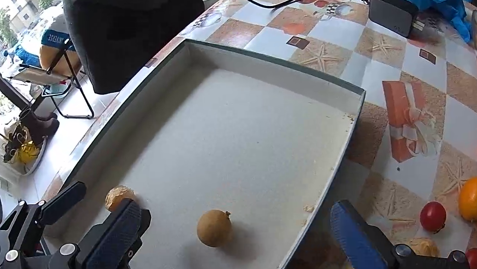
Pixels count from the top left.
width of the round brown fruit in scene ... 2.5cm
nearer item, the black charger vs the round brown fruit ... The round brown fruit
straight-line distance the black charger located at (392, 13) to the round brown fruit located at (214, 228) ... 31.9cm
